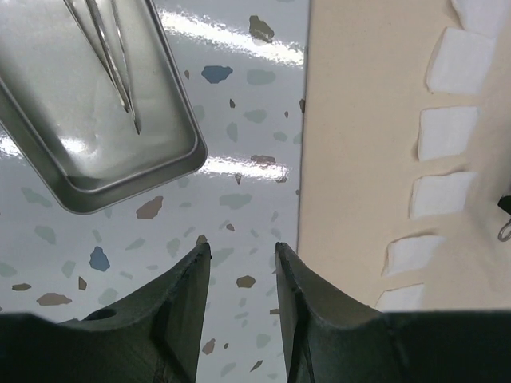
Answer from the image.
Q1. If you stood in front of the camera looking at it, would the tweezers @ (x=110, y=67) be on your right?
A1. yes

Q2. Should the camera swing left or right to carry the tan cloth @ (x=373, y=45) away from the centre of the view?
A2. left

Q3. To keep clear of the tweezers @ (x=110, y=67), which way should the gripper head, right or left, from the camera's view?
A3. right

